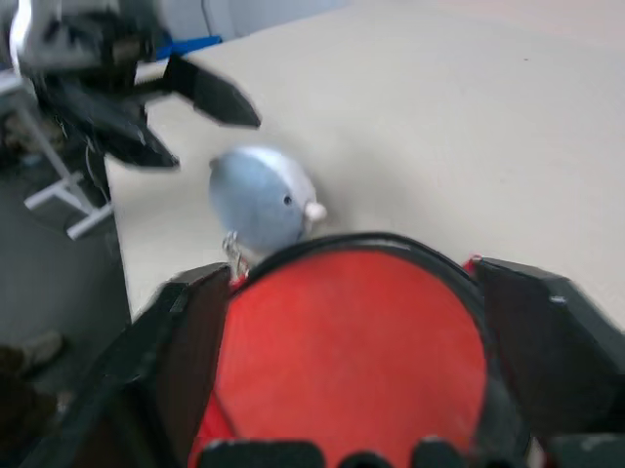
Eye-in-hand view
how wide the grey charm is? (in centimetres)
6.6
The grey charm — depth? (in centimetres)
24.7
